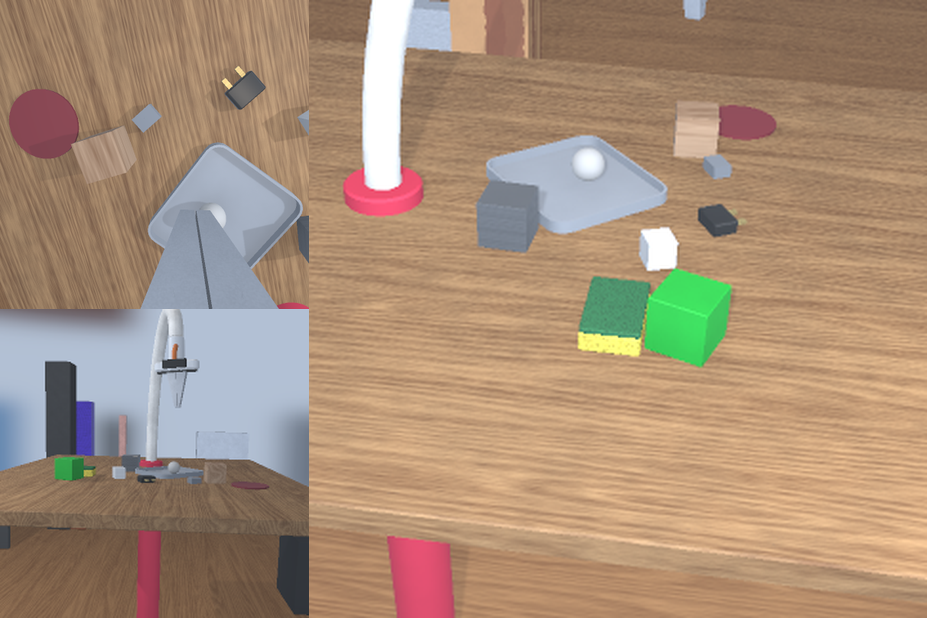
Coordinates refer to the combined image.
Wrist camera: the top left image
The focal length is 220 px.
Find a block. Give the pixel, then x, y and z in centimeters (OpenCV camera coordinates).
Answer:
(146, 118), at (-0.9, -4.9, 29.8)

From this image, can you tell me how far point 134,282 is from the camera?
0.390 meters

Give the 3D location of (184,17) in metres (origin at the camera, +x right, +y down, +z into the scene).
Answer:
(0.040, -0.178, 0.270)

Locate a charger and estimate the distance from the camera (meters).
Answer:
[243, 89], 0.265 meters

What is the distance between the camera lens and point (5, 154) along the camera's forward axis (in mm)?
363

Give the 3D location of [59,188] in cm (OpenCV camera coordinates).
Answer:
(-14.2, 5.0, 36.5)

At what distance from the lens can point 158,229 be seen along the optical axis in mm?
354

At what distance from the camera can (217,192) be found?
32.4cm

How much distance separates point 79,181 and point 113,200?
5.9 centimetres

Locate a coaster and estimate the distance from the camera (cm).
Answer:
(44, 123), 33.5 cm

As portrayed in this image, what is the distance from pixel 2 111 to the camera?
1.131 ft

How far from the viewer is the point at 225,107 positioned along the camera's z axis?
0.292 metres

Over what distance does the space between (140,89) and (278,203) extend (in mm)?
257

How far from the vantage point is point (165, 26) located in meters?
0.277

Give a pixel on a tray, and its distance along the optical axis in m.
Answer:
[239,196], 0.320 m

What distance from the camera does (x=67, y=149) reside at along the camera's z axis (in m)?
0.341
